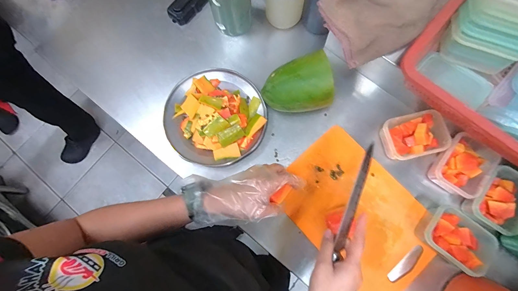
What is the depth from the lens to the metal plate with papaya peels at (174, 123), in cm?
50.8
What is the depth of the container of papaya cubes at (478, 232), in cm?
45.2
